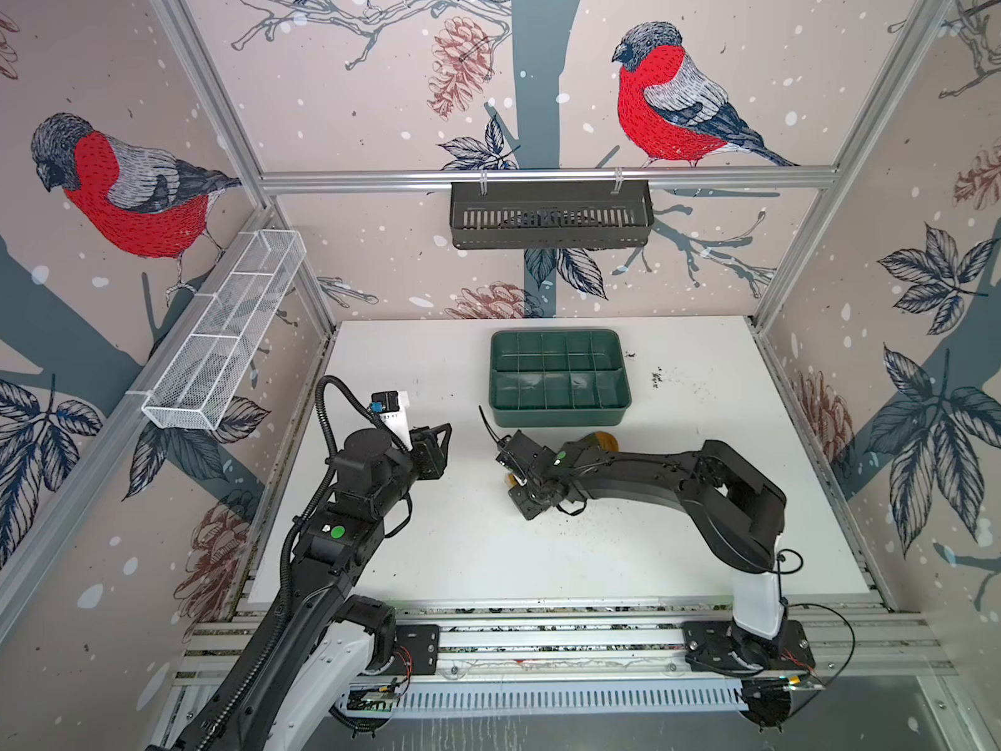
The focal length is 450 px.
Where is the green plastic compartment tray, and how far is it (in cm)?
(540, 378), 108.8 cm
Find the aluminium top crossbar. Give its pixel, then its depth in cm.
(273, 181), 93.8 cm
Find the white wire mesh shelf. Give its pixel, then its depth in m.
(218, 328), 0.787 m
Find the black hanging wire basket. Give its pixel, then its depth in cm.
(485, 214), 95.2 cm
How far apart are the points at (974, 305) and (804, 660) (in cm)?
60.0
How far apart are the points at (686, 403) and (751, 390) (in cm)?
16.1
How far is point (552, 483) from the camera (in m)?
0.659
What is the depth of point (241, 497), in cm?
90.6
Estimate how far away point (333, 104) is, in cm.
86.0
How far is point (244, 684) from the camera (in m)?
0.422
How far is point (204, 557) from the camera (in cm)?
80.1
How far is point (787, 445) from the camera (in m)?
0.997
